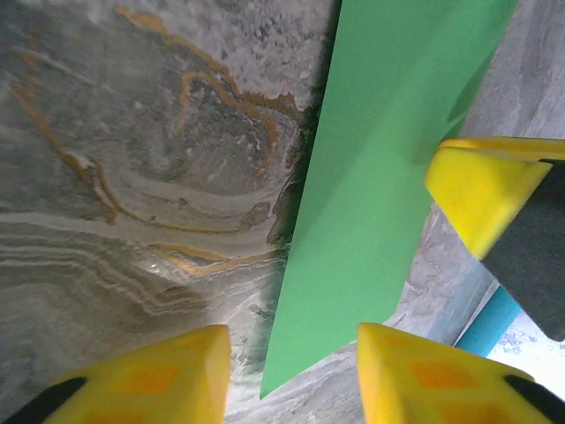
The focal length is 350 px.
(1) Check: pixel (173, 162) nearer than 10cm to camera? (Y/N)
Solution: Y.
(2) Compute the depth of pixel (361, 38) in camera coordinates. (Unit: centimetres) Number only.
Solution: 8.9
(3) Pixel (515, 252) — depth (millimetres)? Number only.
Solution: 106
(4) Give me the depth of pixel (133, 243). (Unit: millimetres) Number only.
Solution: 70
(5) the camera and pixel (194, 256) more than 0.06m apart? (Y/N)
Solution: Y.
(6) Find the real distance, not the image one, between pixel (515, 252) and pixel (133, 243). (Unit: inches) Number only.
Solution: 4.2
